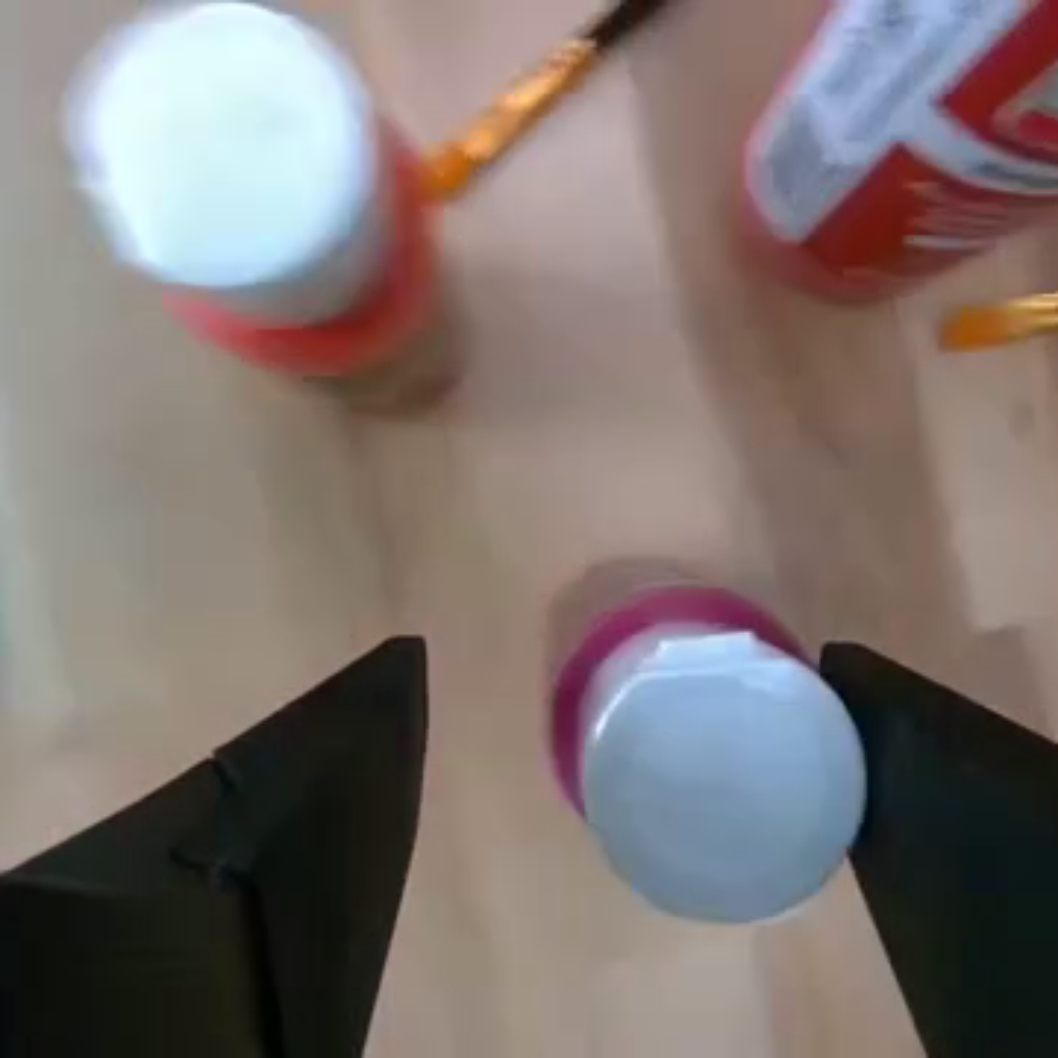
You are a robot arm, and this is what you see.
Input: To drag a selection box from the center of the white cap seen at (724,750) to the center of the red bottle seen at (959,113) in top-origin pixel coordinates, would the y displacement be positive or negative?
Output: negative
Input: If this photo were flipped left to right, would the white cap seen at (724,750) appear to the right or left of the red bottle seen at (959,113)?
Output: right
Input: Knock the white cap seen at (724,750) into the red bottle seen at (959,113): which way does the red bottle seen at (959,113) go on camera, left or right?
Output: right
